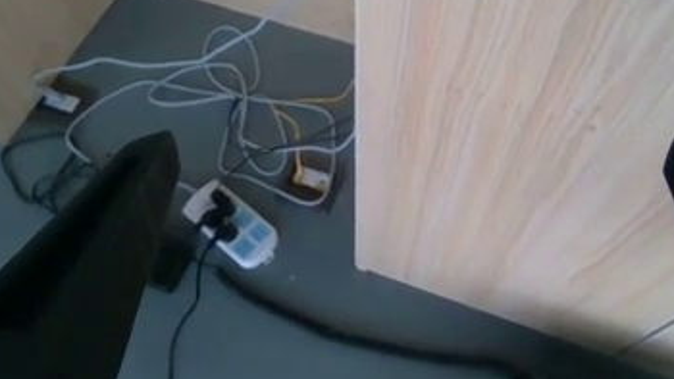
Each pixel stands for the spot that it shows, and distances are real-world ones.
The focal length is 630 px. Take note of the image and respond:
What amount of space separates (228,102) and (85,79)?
26.2 centimetres

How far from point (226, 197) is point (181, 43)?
0.351 meters

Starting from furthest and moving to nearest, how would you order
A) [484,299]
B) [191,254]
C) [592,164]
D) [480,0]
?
[191,254]
[484,299]
[592,164]
[480,0]

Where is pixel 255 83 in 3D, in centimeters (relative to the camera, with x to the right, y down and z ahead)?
(-14.3, -19.3, 117.7)

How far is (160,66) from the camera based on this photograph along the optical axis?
3.901ft

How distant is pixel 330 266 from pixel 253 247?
0.413ft

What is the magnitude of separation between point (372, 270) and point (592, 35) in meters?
0.595

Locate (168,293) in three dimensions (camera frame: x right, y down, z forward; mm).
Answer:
(-258, 161, 1033)

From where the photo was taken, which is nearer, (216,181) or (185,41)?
(216,181)

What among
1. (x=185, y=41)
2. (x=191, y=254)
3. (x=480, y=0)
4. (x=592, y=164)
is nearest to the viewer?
(x=480, y=0)

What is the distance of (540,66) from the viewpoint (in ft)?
1.577

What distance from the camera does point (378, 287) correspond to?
40.32 inches

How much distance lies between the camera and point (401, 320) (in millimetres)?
1002

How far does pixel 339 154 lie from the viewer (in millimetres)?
1109

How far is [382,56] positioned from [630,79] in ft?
0.649

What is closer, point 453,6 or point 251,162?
point 453,6

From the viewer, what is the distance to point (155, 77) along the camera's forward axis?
1.183m

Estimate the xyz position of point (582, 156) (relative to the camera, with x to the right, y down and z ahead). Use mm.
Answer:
(219, -29, 557)

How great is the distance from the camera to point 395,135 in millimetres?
638

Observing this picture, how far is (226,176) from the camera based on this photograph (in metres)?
1.100

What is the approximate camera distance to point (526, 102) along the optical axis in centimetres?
52.2

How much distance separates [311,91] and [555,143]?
67.3cm

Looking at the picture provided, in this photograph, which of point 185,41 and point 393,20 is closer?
point 393,20
